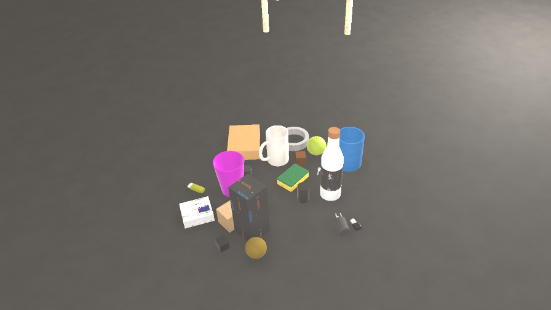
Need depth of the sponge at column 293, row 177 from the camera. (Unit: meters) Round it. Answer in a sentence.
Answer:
The camera is 1.3 m from the sponge at column 293, row 177.
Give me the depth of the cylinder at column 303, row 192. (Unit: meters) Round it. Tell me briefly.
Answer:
Approximately 1.2 m.
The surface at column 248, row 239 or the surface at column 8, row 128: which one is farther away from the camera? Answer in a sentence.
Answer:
I'd go with the surface at column 8, row 128.
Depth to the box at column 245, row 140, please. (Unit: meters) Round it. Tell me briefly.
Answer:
Somewhere near 1.4 m.
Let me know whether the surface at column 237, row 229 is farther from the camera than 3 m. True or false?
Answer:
false
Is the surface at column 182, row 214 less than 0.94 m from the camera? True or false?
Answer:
false
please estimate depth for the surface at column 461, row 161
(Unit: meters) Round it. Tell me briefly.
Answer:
Estimated at 1.4 m.
